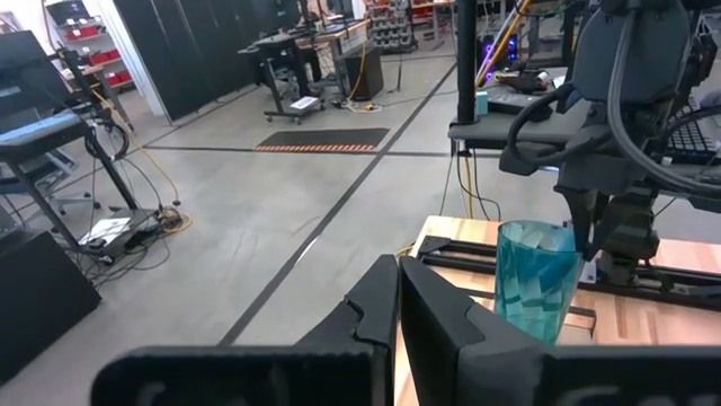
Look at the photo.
What's the as-the-crow-flies distance from point (144,253) to point (287,102)? I need it in m. Reply in plain English. -> Just about 3.07 m.
Verify: point (166,235) has smaller depth from the camera than point (367,289). (Y/N) -> N
Next: depth of point (65,138) minus depth of point (562,243). I need it in m. Reply in plain English. -> 2.00 m farther.
Point (144,253) and point (442,384): which one is nearer to the camera? Reply in plain English. -> It's point (442,384).
